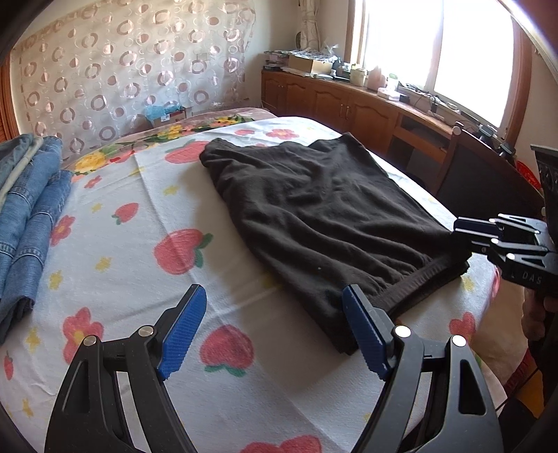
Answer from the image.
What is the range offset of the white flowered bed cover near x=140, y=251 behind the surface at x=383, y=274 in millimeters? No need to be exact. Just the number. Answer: 23
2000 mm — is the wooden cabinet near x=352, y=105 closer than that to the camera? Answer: yes
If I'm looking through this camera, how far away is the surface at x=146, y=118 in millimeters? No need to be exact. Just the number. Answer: 1354
